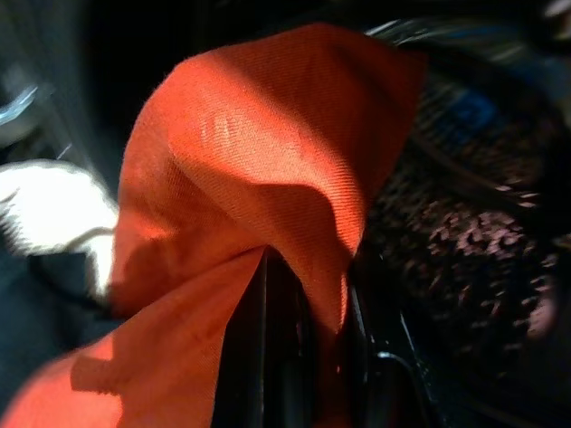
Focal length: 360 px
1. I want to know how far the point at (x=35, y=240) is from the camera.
21.5 cm
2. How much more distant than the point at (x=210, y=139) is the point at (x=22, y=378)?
8.0 cm
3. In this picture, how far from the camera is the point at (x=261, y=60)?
9.1 cm
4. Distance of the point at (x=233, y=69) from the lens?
9.2 cm
